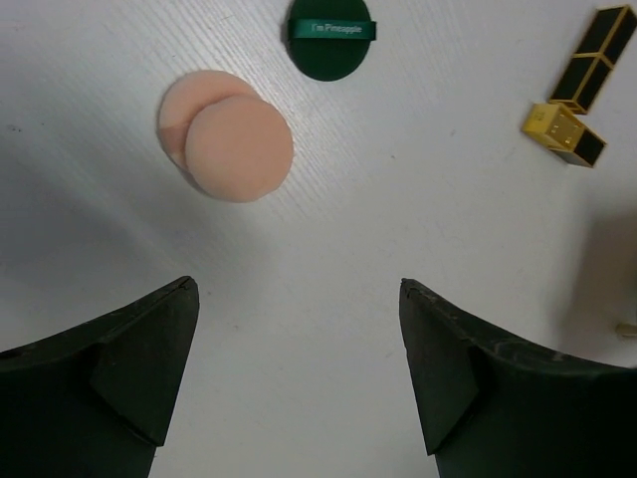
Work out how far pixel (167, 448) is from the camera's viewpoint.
11.2 in
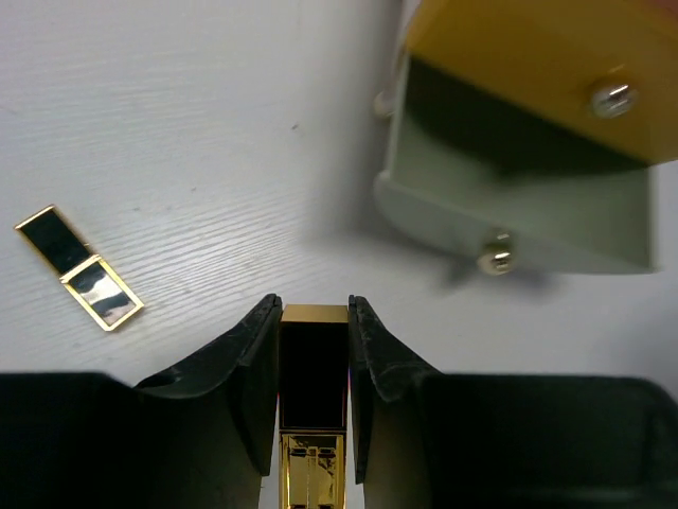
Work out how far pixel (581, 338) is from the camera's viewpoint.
14.7 in
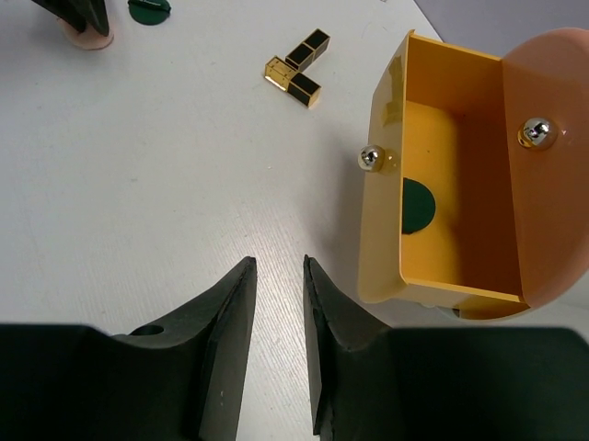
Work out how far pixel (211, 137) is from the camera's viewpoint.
17.1 in
